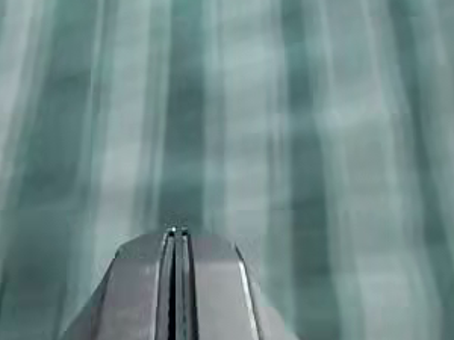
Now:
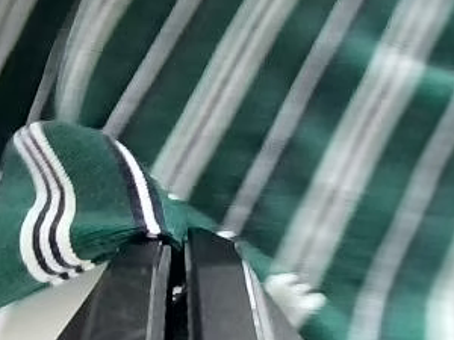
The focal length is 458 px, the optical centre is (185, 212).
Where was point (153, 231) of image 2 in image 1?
moved
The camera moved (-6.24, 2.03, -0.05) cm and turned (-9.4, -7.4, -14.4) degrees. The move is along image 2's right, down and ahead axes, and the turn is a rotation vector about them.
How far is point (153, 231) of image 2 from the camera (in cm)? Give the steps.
Same point in image 1: it moved, so can't triangulate
Estimated depth ≈ 8.6 cm
